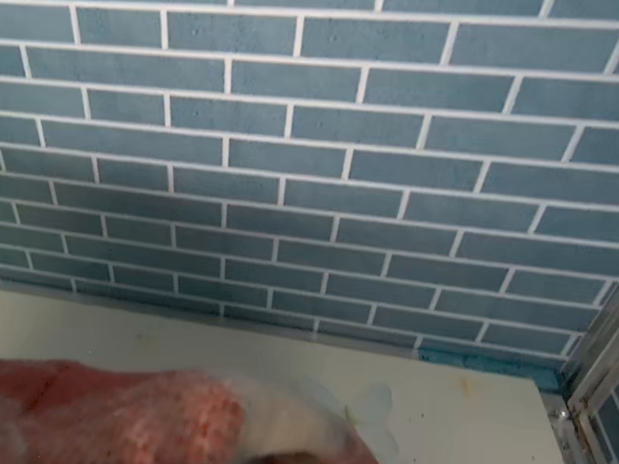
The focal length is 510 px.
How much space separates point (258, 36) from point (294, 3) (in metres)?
0.042

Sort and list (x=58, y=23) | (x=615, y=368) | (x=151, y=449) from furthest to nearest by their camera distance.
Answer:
(x=615, y=368) → (x=58, y=23) → (x=151, y=449)

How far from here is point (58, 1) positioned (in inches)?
17.26

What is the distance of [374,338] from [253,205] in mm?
244

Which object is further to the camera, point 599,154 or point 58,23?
point 599,154

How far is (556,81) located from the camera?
50.0 cm

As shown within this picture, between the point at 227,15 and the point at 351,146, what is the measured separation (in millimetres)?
175

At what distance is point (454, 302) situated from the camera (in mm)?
663

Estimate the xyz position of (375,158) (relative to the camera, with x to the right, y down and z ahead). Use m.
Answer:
(0.060, -0.071, 0.546)

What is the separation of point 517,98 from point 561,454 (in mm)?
372

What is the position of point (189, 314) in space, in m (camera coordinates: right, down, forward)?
(-0.166, 0.106, 0.687)

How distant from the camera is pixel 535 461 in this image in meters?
0.622

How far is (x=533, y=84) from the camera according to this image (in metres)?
0.502

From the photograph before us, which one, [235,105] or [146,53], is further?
[235,105]

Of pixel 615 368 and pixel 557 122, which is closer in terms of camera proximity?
pixel 557 122

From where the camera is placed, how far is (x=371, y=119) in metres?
0.519

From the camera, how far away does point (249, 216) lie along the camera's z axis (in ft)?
1.953

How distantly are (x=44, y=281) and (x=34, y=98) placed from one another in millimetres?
289

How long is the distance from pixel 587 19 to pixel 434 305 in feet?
1.056

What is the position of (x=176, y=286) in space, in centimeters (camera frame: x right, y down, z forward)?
(-18.1, 7.0, 67.1)

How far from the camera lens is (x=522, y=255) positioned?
618 millimetres

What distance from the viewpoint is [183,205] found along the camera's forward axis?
0.587m

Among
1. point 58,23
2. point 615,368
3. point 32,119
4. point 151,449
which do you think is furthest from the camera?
point 615,368
